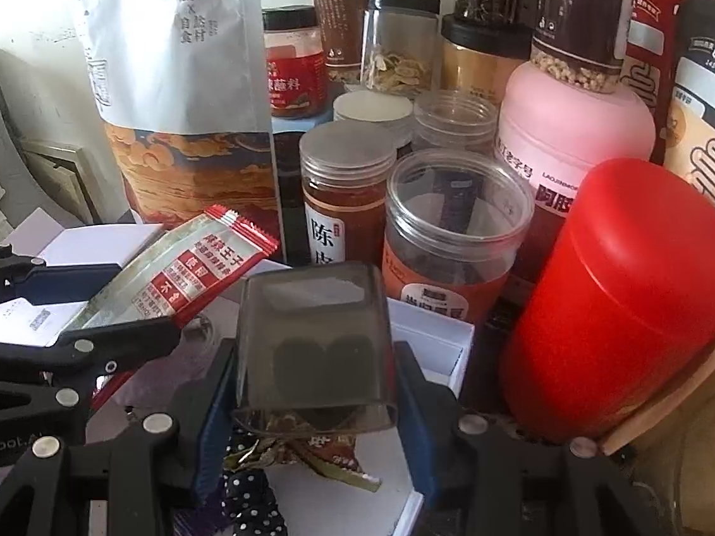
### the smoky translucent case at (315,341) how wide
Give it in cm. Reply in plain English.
A gripper closing on the smoky translucent case at (315,341) needs an opening of about 4.4 centimetres.

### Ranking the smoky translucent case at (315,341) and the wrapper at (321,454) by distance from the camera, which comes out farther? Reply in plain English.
Of the smoky translucent case at (315,341) and the wrapper at (321,454), the one sitting further away is the wrapper.

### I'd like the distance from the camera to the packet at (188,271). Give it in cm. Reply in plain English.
The z-distance from the camera to the packet at (188,271) is 17.1 centimetres.

